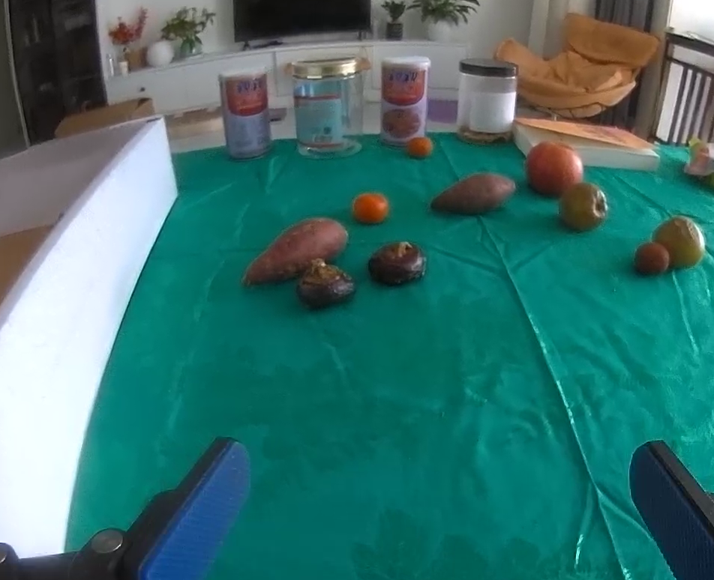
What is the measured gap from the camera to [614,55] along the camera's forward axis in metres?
1.924

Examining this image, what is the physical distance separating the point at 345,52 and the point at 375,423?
2.746 metres

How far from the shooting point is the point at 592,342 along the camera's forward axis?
0.288 m

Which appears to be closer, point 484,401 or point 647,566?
point 647,566

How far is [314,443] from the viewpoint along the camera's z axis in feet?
0.795

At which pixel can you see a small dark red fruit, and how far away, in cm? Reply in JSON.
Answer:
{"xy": [652, 257], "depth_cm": 33.7}

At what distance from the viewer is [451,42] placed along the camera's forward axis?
2523 millimetres

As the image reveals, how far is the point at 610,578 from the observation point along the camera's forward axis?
0.523 ft

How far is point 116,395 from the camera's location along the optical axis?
0.906 ft

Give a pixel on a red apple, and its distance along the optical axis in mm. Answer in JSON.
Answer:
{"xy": [554, 167], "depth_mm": 449}

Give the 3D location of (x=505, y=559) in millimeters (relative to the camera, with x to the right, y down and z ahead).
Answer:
(64, 124, 179)

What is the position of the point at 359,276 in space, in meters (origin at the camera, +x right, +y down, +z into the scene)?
(0.002, -0.011, 0.366)

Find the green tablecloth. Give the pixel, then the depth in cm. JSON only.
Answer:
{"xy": [444, 414], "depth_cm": 25.2}

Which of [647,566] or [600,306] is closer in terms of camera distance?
[647,566]

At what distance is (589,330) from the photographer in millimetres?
299

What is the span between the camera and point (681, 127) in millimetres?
1869

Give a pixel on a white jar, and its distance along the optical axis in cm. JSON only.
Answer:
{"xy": [487, 100], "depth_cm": 57.8}

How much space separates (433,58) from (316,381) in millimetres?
2762

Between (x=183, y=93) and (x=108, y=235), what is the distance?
2.755 meters

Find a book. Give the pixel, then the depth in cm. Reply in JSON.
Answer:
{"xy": [586, 143], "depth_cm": 55.6}

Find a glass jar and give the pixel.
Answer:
(325,107)

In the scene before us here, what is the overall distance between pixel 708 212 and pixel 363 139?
480 millimetres

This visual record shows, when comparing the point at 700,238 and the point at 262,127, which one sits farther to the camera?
the point at 262,127
